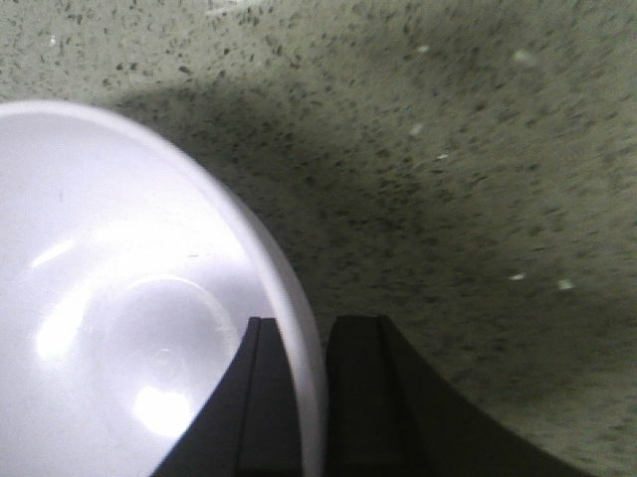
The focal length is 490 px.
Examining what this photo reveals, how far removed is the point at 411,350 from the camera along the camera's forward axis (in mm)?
95

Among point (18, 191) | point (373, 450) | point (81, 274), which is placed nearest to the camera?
point (373, 450)

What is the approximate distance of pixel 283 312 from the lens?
0.284 feet

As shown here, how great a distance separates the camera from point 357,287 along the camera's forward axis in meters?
0.15

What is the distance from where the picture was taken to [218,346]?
0.15 metres

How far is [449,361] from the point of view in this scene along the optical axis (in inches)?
5.87

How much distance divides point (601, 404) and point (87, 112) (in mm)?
157

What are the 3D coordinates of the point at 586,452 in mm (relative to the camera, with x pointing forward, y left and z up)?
(145, -78, -68)

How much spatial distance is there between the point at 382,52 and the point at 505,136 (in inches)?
1.73

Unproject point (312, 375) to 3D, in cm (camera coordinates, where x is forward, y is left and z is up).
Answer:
(8.3, 0.1, -2.6)

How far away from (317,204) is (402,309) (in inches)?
1.63

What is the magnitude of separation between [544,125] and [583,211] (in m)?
0.03

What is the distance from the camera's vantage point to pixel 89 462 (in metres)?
0.15

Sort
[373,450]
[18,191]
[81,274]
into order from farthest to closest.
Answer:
[81,274], [18,191], [373,450]

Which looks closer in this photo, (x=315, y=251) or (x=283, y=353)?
(x=283, y=353)

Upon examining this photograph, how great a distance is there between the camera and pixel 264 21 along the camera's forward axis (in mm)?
152

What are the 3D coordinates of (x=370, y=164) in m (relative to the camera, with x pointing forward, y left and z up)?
(0.149, -0.016, 0.018)

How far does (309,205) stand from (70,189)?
0.221 ft

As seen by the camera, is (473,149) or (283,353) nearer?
(283,353)

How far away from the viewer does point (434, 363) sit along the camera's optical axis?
0.15 meters

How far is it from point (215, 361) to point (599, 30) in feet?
0.48

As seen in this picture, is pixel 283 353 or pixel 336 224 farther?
pixel 336 224

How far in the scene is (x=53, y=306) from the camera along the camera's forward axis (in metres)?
0.15
